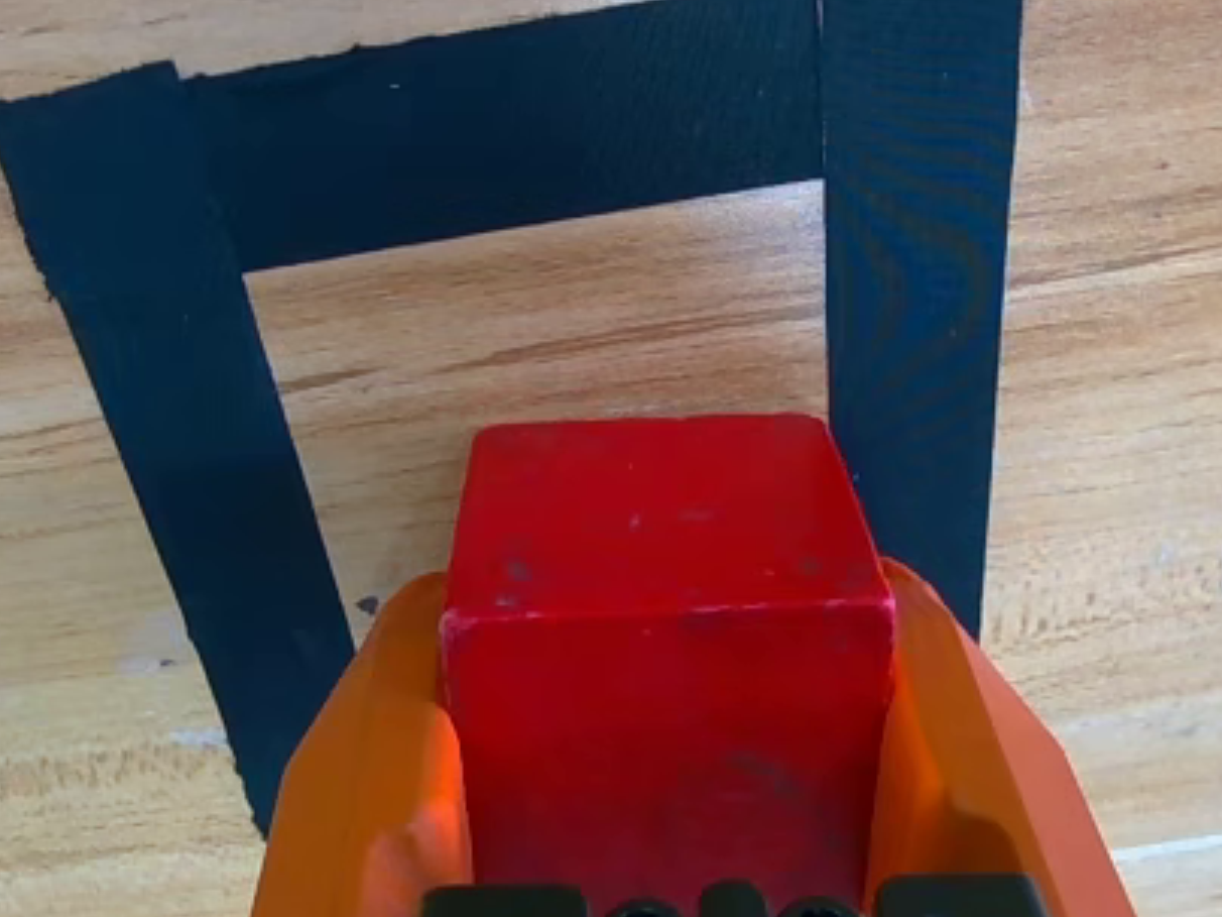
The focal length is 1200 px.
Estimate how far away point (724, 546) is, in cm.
11.2
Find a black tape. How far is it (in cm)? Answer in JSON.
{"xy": [921, 25], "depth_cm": 11.7}
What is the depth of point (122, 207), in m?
0.122
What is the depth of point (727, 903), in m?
0.083
